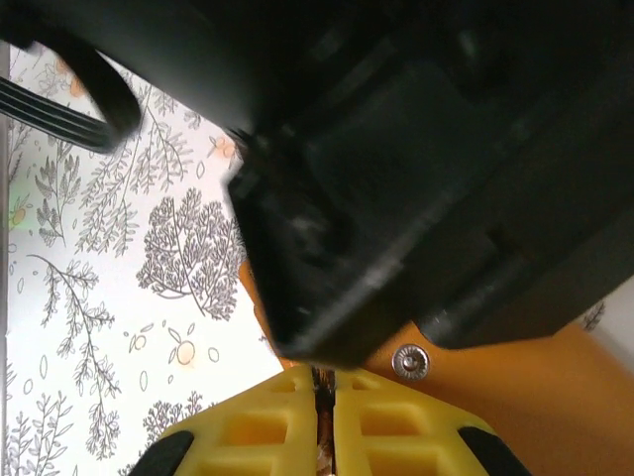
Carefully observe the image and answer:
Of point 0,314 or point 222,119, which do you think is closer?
point 222,119

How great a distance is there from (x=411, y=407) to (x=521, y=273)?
0.031 m

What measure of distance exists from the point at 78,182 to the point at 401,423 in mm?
231

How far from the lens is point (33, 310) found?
7.89 inches

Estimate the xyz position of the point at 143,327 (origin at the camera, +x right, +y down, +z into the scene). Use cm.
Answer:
(-7.8, 4.0, 17.0)

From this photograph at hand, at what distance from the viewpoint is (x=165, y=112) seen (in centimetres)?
22.1

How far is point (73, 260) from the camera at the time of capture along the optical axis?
0.668 ft

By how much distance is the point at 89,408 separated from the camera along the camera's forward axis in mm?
165

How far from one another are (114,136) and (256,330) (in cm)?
9.8

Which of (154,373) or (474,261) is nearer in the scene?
(474,261)

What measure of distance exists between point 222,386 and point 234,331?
21 millimetres

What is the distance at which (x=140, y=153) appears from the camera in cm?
21.6

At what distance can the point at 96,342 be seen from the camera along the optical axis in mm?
177

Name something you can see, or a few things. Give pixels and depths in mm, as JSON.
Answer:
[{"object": "clasp", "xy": [407, 362], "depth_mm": 109}]

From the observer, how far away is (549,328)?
0.080 m

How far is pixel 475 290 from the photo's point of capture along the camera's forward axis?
0.064m

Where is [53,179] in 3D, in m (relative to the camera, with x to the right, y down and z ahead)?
(-0.165, -0.036, 0.237)

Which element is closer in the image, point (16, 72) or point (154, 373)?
point (154, 373)
